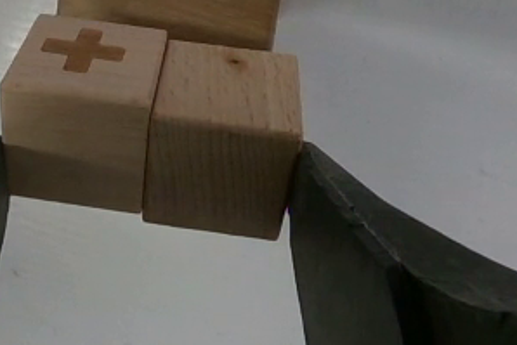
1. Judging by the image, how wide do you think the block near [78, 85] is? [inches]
about 1.1 in
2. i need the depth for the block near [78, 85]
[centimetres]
about 13.2 cm
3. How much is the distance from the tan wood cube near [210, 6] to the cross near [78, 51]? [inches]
about 2.0 in
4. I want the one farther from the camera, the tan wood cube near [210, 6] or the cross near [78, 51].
the tan wood cube
